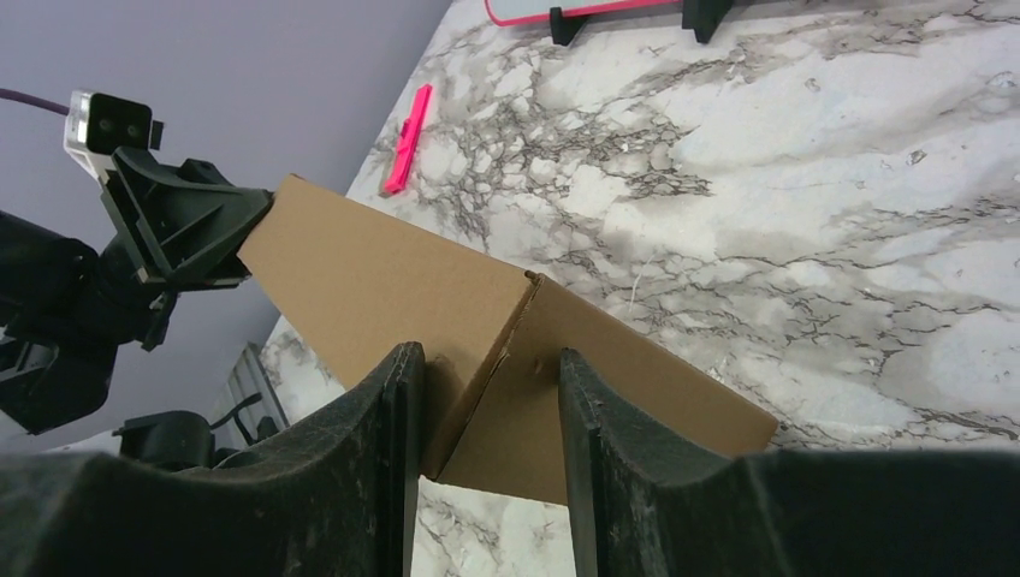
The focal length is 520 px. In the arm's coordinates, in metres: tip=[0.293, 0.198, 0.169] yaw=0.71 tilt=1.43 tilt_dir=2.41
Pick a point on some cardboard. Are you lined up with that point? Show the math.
Cardboard: at (373, 285)
Going straight down, the gripper lands at: (494, 357)
Error right in the picture ~ -0.049 m
Error up in the picture ~ 0.037 m
Picture right, in the arm's axes = (cos(yaw), sin(yaw)) = (cos(0.71), sin(0.71)) = (0.758, 0.652)
Picture up, in the arm's axes = (-sin(yaw), cos(yaw)) = (-0.652, 0.758)
Move = error right * picture right + error up * picture up = -0.049 * (0.758, 0.652) + 0.037 * (-0.652, 0.758) = (-0.061, -0.004) m
Target = tip + move = (0.293, 0.198) + (-0.061, -0.004) = (0.232, 0.194) m
Distance to move = sqrt((-0.061)**2 + (-0.004)**2) = 0.061 m
Lined up (within 0.02 m)? 0.061 >= 0.02, so no
